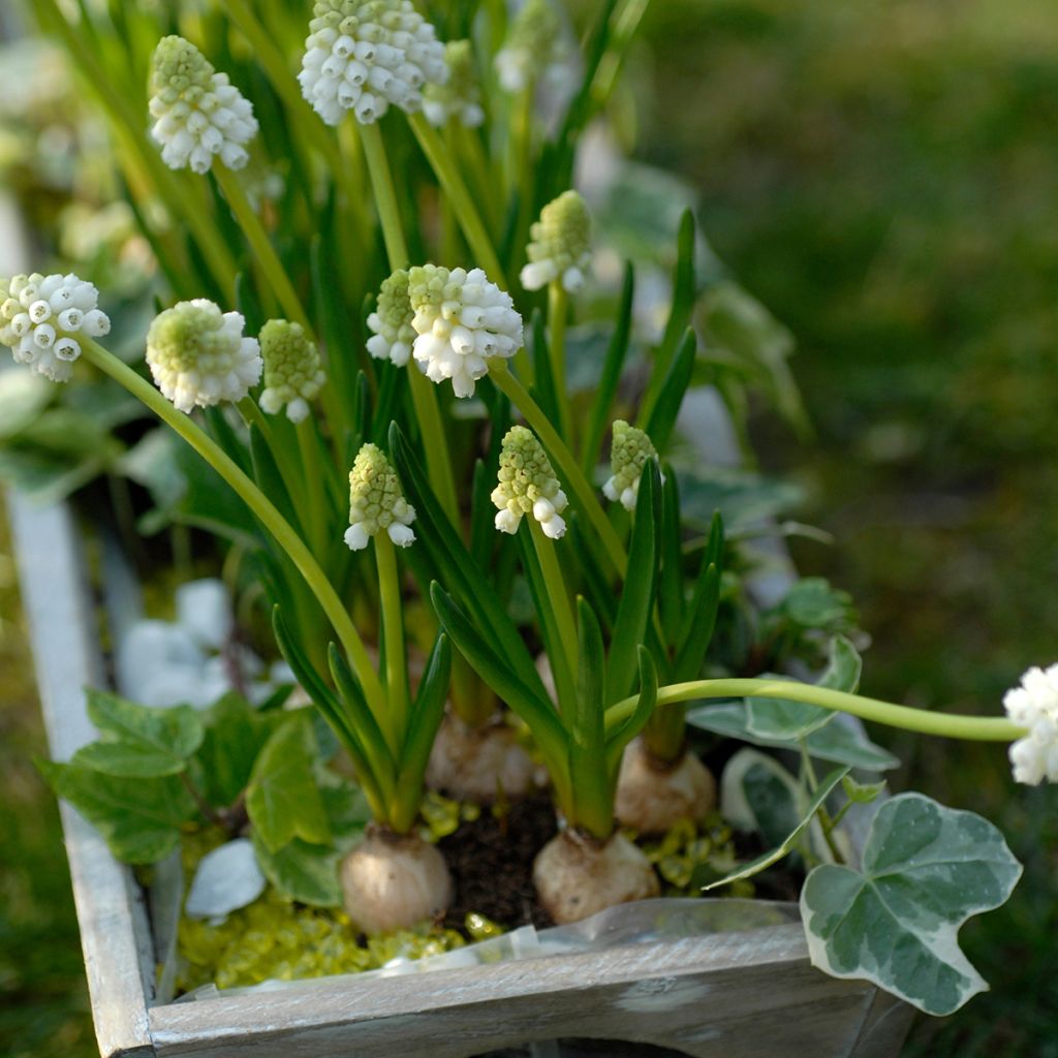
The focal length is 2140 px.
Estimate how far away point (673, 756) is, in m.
0.573
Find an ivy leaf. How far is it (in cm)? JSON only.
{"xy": [909, 901], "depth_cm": 50.7}
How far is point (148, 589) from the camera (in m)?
0.719
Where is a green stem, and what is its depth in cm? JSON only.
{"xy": [838, 705], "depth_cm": 45.6}
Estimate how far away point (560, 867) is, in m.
0.550
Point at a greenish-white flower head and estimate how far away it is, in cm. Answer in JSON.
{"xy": [196, 111], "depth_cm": 51.2}
